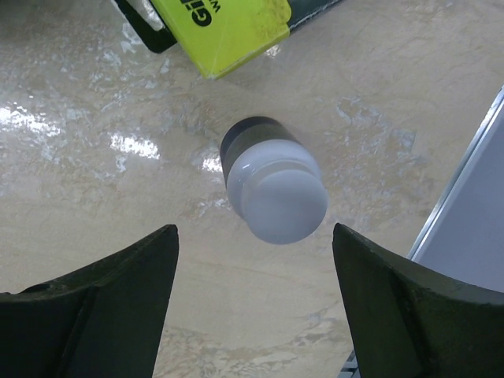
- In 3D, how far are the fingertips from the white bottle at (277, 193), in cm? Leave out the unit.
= 2.4
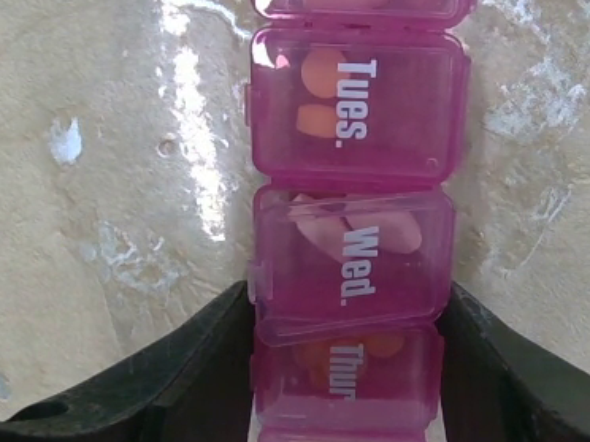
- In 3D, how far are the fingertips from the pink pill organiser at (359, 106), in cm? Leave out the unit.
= 5.3
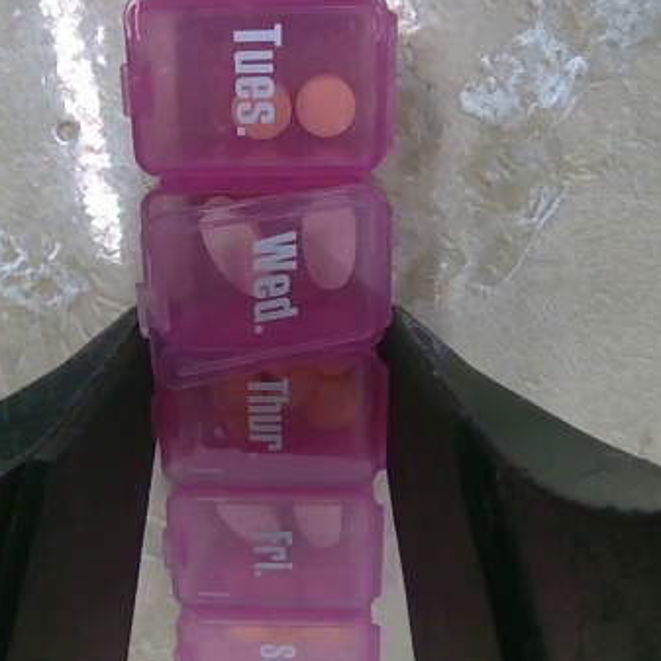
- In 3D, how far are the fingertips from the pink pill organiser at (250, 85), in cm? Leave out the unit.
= 5.3
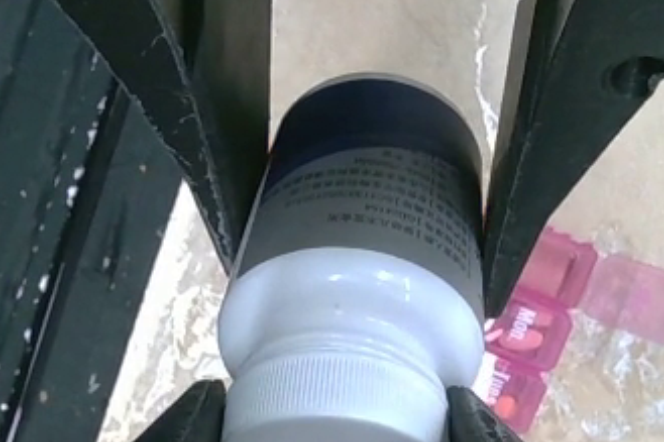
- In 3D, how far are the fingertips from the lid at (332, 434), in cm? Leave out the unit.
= 2.4
